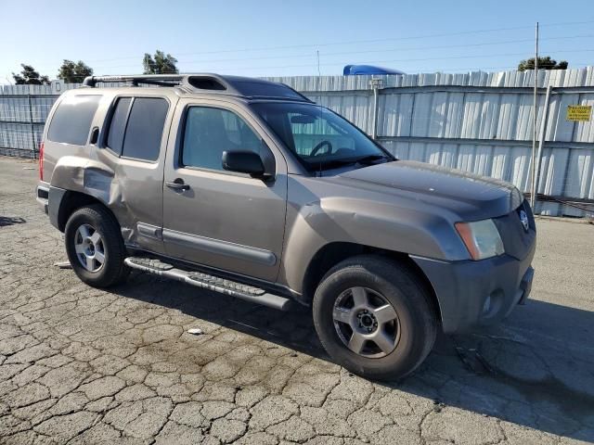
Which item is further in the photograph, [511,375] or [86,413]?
[511,375]

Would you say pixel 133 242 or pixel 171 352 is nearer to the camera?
pixel 171 352

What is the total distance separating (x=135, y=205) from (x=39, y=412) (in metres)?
1.89

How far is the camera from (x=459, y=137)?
9.16 meters

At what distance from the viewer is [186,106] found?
384 centimetres

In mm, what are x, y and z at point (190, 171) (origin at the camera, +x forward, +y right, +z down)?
(3695, -872, -415)

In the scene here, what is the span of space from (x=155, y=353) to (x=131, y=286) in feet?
5.15

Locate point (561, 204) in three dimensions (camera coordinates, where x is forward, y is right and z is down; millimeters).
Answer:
(8711, 5106, -350)

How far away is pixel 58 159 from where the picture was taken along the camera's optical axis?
4.66m

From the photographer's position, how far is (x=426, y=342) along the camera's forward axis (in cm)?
283

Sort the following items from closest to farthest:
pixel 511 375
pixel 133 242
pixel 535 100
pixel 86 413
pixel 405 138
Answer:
pixel 86 413
pixel 511 375
pixel 133 242
pixel 535 100
pixel 405 138

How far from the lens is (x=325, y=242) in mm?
3090

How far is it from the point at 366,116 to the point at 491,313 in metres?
7.87

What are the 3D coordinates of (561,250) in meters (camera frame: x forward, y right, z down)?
(6.48, 3.81, 0.41)

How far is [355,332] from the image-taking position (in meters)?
3.09

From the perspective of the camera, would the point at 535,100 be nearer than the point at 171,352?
No

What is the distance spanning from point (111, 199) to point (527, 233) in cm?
355

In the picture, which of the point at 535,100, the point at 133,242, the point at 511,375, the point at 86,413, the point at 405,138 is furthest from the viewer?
the point at 405,138

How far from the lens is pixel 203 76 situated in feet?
13.0

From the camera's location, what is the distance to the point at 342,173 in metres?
3.31

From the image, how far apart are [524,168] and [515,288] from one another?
6783 mm

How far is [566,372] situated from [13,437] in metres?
3.62

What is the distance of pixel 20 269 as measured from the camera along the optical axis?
5094mm
